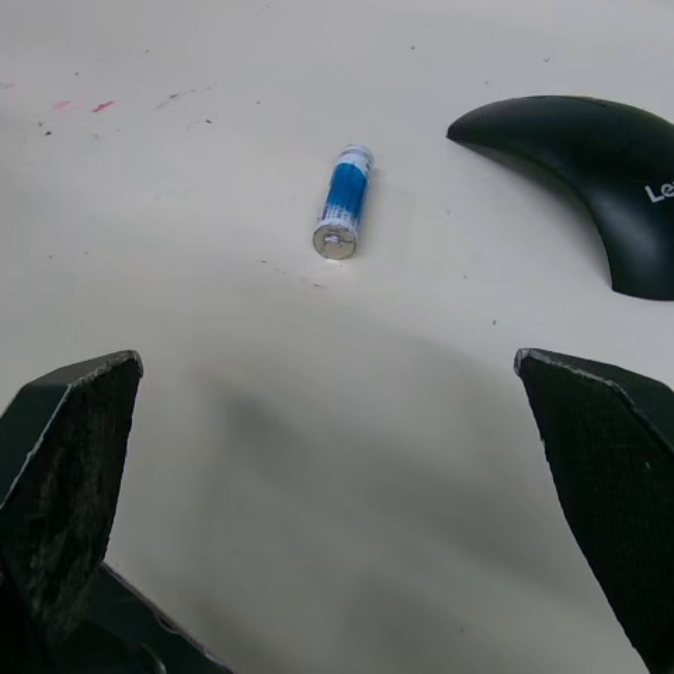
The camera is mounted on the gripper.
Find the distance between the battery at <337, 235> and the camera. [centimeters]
16.9
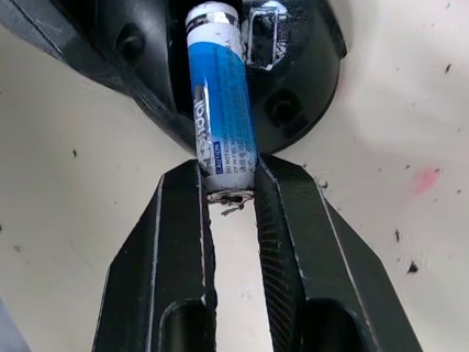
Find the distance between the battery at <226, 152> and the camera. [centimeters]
9.3
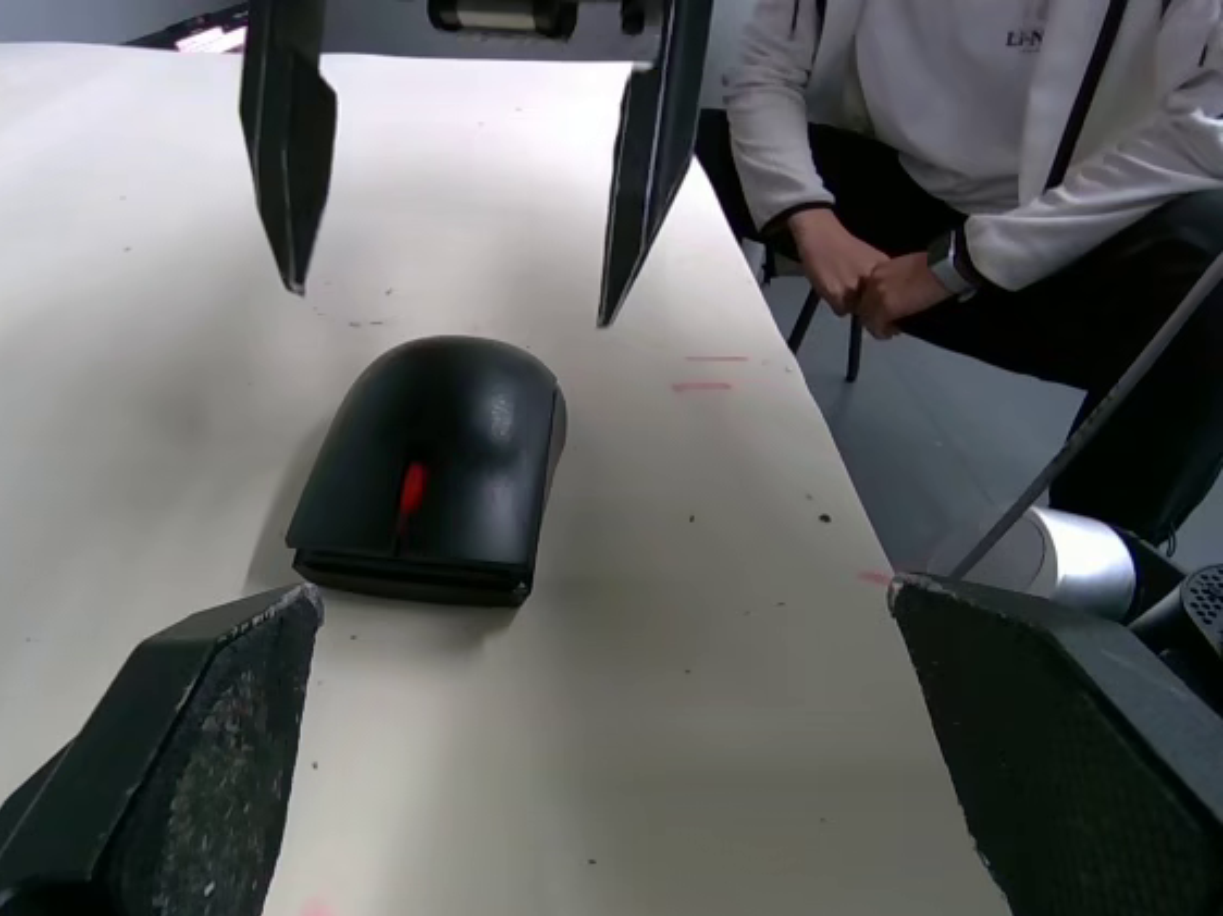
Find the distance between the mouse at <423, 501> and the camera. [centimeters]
20.3
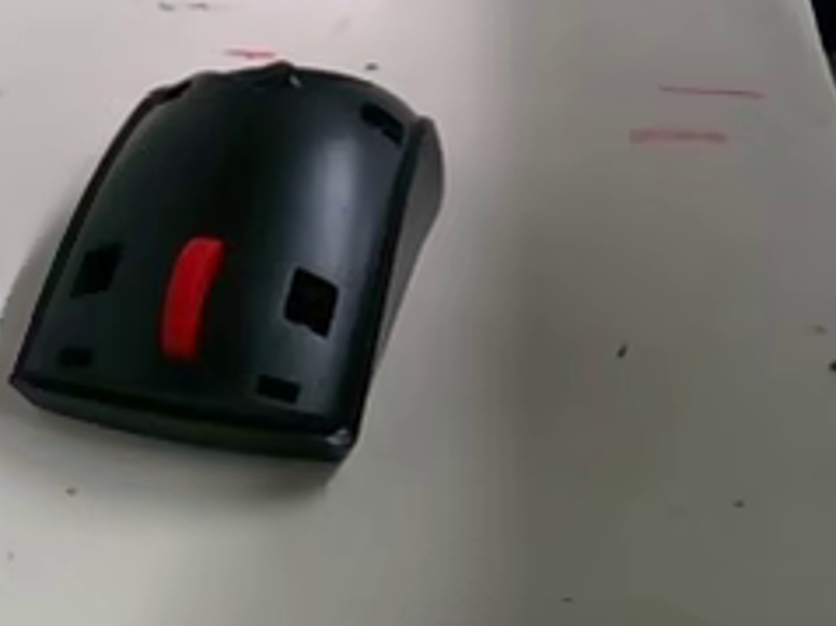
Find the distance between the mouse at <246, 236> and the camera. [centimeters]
22.6
